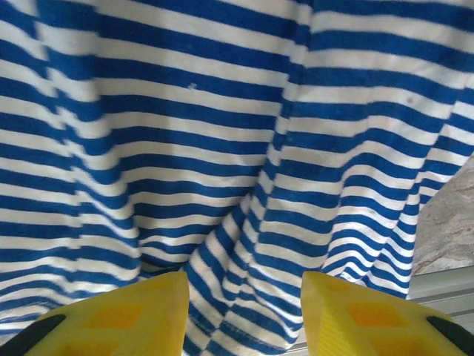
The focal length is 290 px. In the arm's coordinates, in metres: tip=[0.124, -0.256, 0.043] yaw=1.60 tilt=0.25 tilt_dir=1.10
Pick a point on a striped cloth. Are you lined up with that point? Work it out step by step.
Striped cloth: pixel (246, 144)
Spot straight below the gripper: (231, 239)
Gap right in the picture ~ 0.007 m
Gap up in the picture ~ 0.035 m
Picture right, in the arm's axes = (cos(yaw), sin(yaw)) = (cos(1.60), sin(1.60)) = (-0.029, 1.000)
Picture up, in the arm's axes = (-sin(yaw), cos(yaw)) = (-1.000, -0.029)
Move = gap right * picture right + gap up * picture up = 0.007 * (-0.029, 1.000) + 0.035 * (-1.000, -0.029) = (-0.035, 0.006) m
New position = tip + move = (0.124, -0.256) + (-0.035, 0.006) = (0.089, -0.250) m
Distance to move = sqrt((-0.035)**2 + 0.006**2) = 0.036 m
Lined up (within 0.02 m)? 0.036 >= 0.02, so no
